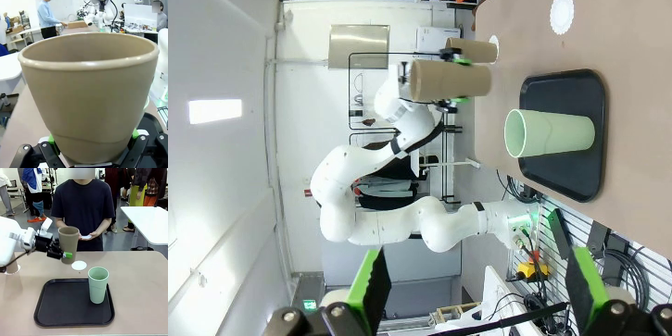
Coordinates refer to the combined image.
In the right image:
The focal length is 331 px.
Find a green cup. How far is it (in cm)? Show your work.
Location: (549, 134)
Edge pixels: (549, 113), (549, 154)
Apparent span = 154 - 113 = 41 px
Actual span ~ 7.4 cm
Depth = focal length * actual span / apparent span = 331 * 7.4 / 41 = 59.7 cm
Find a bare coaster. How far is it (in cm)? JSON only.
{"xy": [562, 14], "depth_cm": 66.8}
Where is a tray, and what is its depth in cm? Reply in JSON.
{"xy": [569, 166], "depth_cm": 69.6}
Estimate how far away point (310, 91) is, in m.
4.09
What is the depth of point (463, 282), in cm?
456.4
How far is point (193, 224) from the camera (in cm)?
198.2
